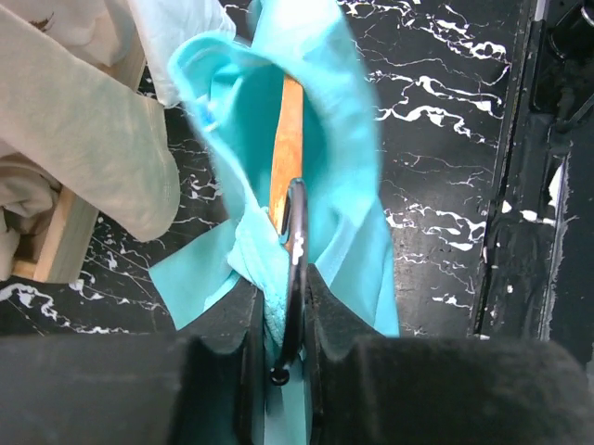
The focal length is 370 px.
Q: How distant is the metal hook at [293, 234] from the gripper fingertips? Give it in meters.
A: around 0.034 metres
